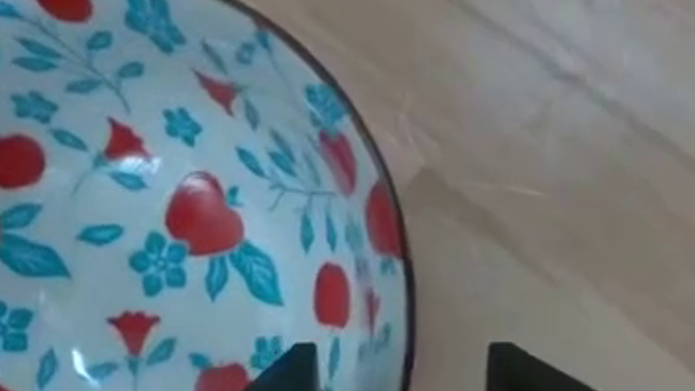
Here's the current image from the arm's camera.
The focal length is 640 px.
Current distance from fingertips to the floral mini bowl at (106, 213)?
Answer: around 8.8 cm
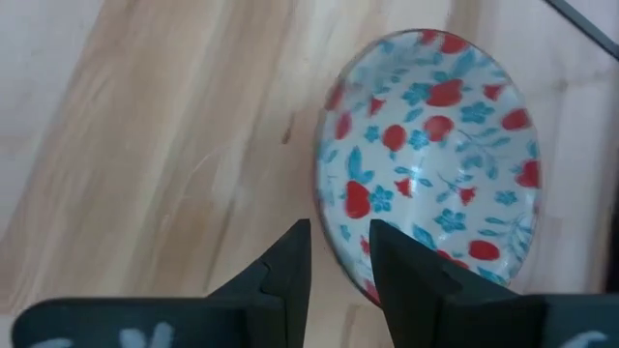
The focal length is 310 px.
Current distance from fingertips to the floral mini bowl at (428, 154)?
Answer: around 9.2 cm
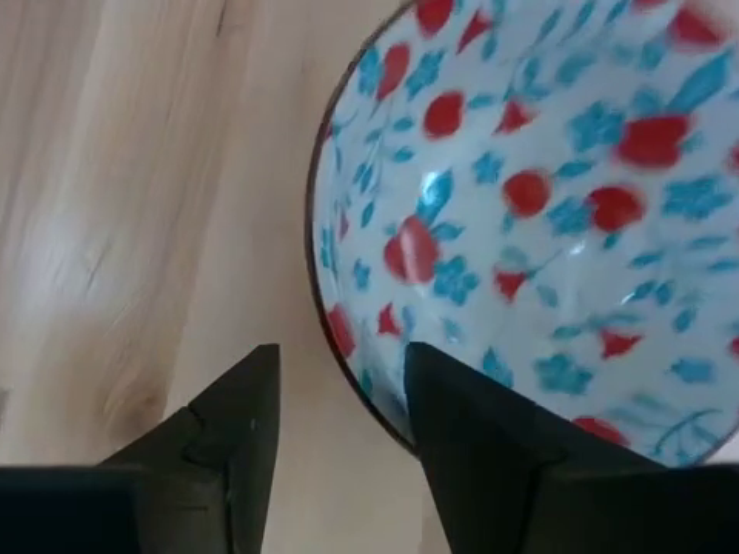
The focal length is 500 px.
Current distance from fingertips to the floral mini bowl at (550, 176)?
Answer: around 9.4 cm
